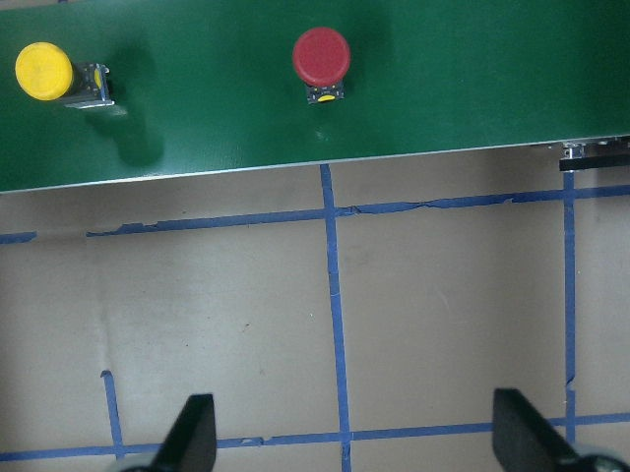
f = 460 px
**Tell me the distance from the camera to the red button seen at x=320, y=51. I need it in mm. Digits only.**
319

**how far to strafe and how far to raise or lower to aim at the red button seen at x=320, y=51
I need it in mm.**
left 10 and up 168

